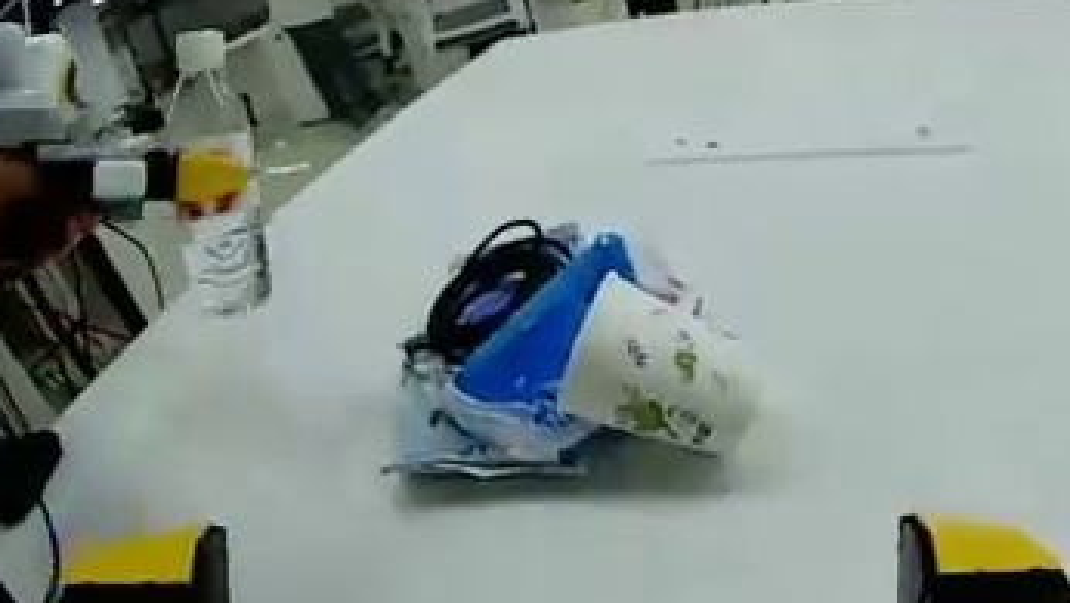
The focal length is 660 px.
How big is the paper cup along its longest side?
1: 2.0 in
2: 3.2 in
2
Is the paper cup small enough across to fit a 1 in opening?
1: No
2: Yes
1
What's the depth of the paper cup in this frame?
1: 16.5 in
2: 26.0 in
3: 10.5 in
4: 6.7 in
3
